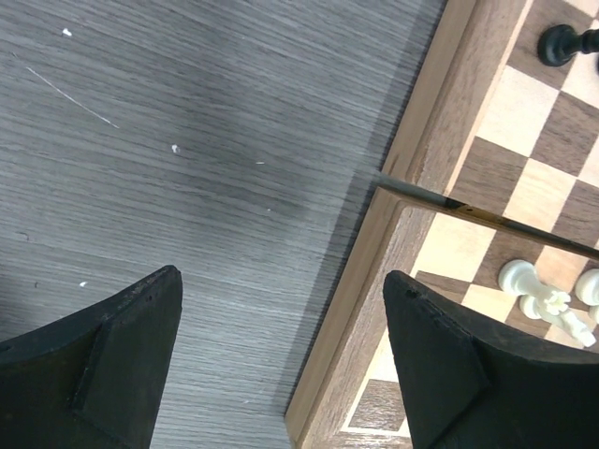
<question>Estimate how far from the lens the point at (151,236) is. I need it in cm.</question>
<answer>17.5</answer>
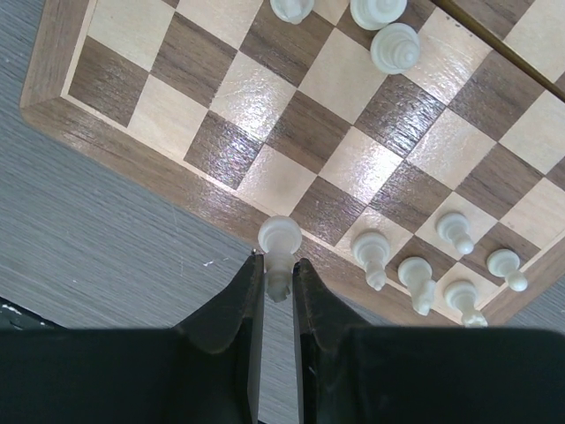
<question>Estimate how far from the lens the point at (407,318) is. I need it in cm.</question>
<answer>22.6</answer>
